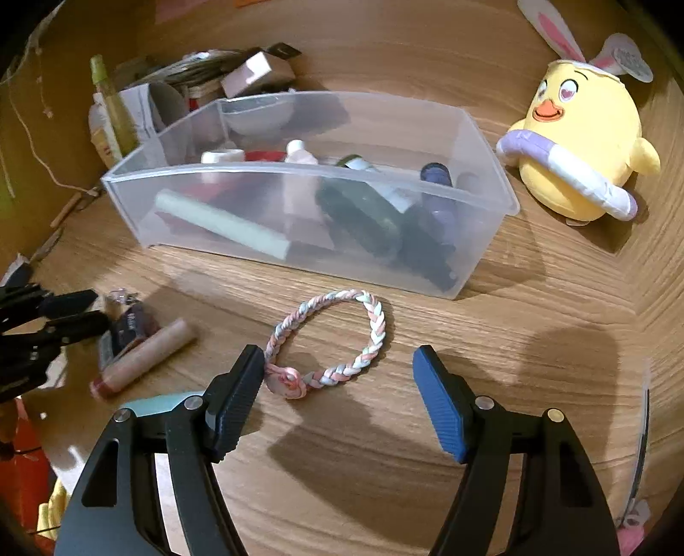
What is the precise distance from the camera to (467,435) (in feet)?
0.20

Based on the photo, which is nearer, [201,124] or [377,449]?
[377,449]

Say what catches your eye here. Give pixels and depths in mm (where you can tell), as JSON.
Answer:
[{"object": "pale green tube", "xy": [222, 225], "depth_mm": 147}, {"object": "clear plastic bin", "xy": [180, 171]}, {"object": "yellow chick plush", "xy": [586, 141]}, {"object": "braided pastel bracelet", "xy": [342, 342]}]

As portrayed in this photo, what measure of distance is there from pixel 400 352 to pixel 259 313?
82mm

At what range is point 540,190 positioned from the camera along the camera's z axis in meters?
0.18

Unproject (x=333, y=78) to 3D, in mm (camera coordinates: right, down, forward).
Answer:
(-5, -279, 279)

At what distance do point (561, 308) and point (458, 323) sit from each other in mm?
91

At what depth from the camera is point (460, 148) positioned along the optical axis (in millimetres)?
182

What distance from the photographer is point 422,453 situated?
0.322 feet

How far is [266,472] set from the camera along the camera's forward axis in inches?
3.74

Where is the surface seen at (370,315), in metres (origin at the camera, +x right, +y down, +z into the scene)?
(0.018, 0.017, 0.142)

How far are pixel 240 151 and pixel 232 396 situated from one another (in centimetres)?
20.3

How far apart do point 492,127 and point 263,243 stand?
33.0 cm

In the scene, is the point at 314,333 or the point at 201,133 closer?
the point at 314,333

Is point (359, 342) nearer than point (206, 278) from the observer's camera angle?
Yes

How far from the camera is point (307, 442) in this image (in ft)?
0.34

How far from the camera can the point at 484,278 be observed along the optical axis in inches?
6.22

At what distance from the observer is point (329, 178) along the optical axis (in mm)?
102
